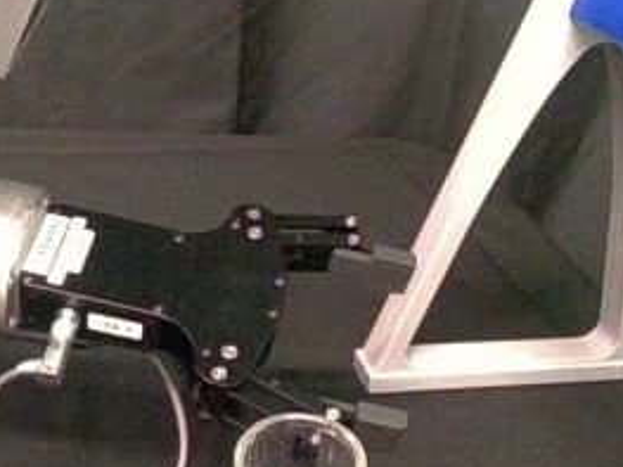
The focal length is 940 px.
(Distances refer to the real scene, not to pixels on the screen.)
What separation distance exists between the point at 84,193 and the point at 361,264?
345 millimetres

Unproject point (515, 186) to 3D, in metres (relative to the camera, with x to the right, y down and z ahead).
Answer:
(0.190, -0.044, 0.907)

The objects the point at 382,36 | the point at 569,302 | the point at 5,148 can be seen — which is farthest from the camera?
the point at 382,36

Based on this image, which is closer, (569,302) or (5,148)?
(569,302)

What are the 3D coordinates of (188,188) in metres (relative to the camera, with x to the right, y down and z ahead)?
(-0.095, -0.034, 0.707)

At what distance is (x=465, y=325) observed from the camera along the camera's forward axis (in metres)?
0.588

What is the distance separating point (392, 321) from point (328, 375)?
1.97 inches

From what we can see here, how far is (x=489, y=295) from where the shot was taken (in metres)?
0.625

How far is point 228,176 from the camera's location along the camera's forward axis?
73.3cm

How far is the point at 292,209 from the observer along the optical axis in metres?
0.697

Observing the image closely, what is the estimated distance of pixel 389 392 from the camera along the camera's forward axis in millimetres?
516

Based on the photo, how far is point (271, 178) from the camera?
74.3cm

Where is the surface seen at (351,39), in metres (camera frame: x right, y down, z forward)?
(0.033, -0.166, 0.808)

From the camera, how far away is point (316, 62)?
32.02 inches

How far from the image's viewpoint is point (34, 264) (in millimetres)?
341

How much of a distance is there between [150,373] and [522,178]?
518mm

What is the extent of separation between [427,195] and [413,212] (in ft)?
0.126

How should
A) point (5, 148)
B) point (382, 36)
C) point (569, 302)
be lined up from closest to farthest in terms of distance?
point (569, 302) → point (5, 148) → point (382, 36)

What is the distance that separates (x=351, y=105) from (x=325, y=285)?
0.286 m

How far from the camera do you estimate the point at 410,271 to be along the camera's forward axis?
39.4 cm

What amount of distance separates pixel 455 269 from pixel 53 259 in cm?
36.6
